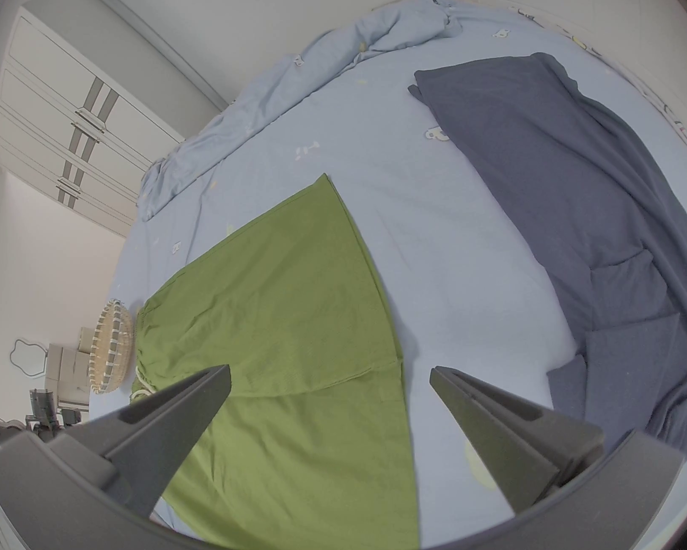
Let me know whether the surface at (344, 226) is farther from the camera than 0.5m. no
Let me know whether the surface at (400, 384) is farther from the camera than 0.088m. yes
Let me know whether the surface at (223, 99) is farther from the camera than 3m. no
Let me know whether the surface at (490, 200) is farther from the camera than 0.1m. yes
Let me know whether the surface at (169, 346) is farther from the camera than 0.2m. yes
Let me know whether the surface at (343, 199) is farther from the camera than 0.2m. yes
